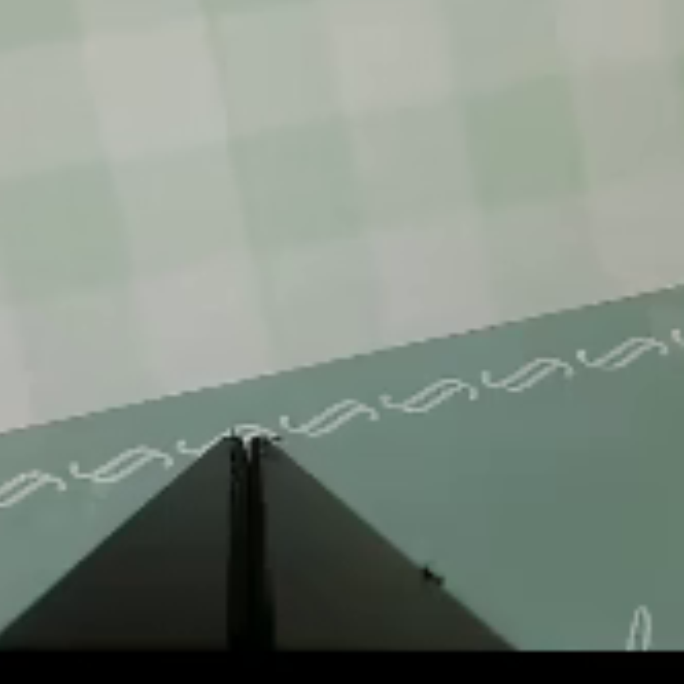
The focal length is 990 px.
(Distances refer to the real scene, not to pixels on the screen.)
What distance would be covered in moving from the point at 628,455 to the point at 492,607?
0.231 ft

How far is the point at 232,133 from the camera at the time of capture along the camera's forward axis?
0.319m

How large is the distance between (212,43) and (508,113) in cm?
10.2

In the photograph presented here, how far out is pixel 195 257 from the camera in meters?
0.319

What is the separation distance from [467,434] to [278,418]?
65mm

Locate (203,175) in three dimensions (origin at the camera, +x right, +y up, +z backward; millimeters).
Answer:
(-45, 54, -318)

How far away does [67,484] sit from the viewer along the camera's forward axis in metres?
0.312

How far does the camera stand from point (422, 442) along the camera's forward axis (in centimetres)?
33.6

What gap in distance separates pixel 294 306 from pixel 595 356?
106mm

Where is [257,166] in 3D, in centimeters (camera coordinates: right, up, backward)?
(-2.8, 5.7, -32.2)

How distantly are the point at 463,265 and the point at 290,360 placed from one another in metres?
0.067

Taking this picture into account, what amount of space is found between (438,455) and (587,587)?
0.230 ft

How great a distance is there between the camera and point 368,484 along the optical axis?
0.332 m

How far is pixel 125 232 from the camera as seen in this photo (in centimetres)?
31.4

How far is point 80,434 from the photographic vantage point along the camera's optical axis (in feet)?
1.026

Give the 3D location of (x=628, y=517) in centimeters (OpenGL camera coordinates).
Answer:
(9.8, -6.0, -35.2)

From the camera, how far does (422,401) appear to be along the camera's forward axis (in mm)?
336

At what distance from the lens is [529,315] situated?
0.342m
